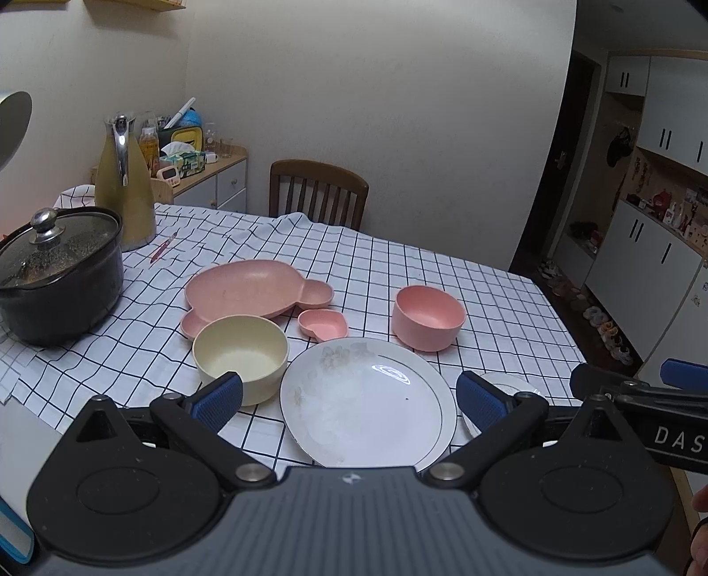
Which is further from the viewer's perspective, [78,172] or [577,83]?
[577,83]

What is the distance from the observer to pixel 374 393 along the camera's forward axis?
407mm

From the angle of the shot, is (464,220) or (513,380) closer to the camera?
(513,380)

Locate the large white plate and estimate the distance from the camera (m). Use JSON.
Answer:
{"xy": [367, 399], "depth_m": 0.398}

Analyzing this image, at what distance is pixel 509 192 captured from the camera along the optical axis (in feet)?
4.288

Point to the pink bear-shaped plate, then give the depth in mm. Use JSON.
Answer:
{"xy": [248, 288], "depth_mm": 545}

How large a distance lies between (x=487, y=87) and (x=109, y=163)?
132.7 centimetres

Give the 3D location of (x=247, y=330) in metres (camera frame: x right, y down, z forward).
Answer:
(-0.132, 0.046, 0.411)

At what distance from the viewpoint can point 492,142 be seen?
1197 millimetres

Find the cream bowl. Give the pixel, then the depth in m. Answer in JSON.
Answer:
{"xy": [241, 355], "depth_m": 0.418}

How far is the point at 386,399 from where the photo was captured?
1.314ft

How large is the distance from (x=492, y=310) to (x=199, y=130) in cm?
121.6

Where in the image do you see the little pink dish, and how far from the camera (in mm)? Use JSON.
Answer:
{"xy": [322, 323], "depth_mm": 503}

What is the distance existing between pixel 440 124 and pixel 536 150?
17.88 inches

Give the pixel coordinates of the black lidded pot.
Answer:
[58, 283]

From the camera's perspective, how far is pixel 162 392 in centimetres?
34.4

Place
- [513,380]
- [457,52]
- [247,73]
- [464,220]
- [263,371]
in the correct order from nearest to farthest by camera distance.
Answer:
[263,371] → [513,380] → [457,52] → [247,73] → [464,220]

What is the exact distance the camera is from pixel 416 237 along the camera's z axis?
58.10 inches

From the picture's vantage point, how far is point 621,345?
178.9 centimetres

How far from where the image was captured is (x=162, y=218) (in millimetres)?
732

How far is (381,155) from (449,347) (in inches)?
40.50

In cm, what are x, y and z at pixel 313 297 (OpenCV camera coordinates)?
(-5.9, 0.4, 53.5)
